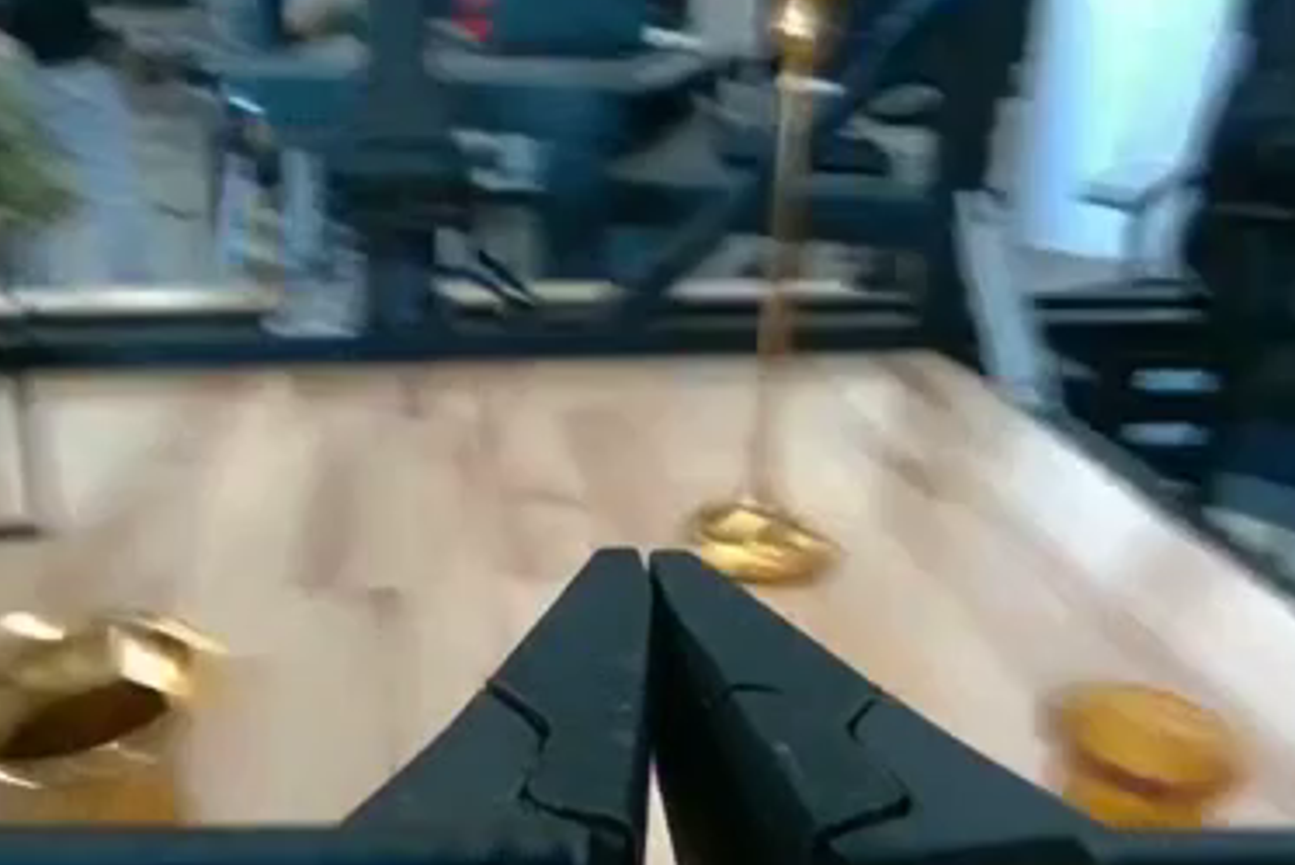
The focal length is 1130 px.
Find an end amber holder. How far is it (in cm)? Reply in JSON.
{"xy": [1147, 748], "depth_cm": 23.5}
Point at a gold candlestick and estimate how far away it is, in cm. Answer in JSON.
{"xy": [762, 547], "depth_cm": 48.3}
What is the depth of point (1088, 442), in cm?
62.0
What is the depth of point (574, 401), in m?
0.66
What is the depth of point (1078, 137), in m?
2.83
